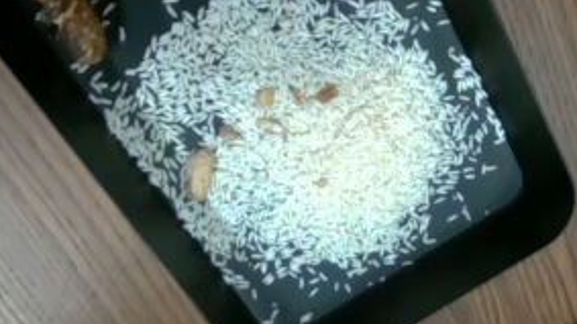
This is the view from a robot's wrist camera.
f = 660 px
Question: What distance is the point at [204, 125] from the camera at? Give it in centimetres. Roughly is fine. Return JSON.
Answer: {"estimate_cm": 33}

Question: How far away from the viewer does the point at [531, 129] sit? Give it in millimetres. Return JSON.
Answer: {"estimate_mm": 330}

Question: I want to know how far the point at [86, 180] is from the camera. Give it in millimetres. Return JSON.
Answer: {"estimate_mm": 331}

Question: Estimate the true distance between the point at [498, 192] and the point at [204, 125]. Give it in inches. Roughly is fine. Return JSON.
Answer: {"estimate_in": 6}

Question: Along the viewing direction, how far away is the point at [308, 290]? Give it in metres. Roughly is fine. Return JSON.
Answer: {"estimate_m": 0.36}

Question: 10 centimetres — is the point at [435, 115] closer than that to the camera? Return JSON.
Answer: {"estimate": false}

